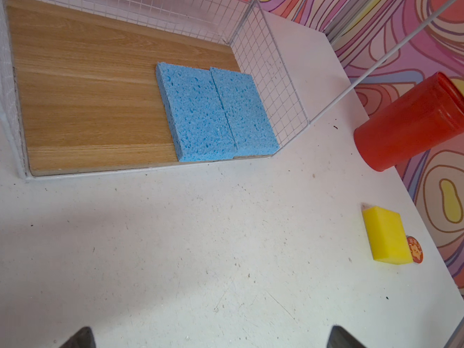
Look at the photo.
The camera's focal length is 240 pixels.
Which half of a non-mirrored copy of this photo contains the yellow sponge at <390, 251>, left or right?
right
A person stands opposite the camera, facing it. Is 'reach left from the yellow sponge at <390, 251>' the right advice for getting the light blue sponge at <242, 103>?
no
Cropping away the upper part of the picture bit by bit, which of the light blue sponge at <242, 103> or the yellow sponge at <390, 251> is the last to remain?
the yellow sponge
